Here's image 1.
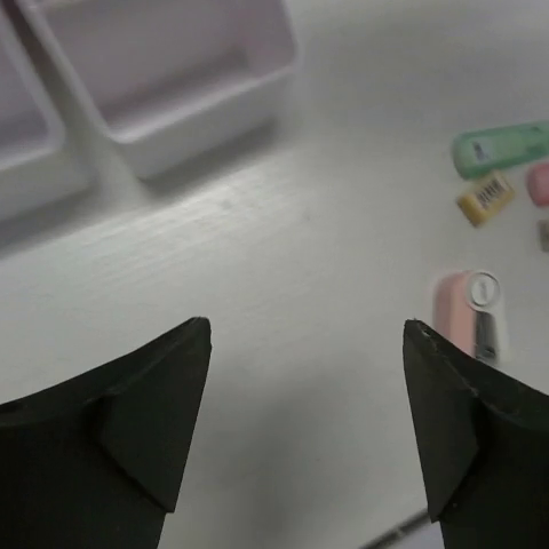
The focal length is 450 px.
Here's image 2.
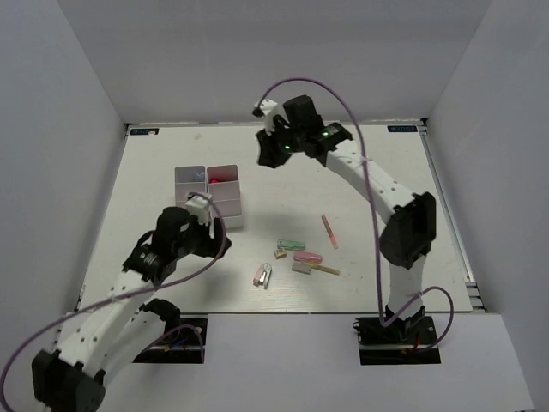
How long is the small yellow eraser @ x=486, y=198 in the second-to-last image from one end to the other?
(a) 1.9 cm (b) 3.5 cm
(b)
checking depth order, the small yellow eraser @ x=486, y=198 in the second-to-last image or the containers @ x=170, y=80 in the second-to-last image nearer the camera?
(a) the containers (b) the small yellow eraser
(a)
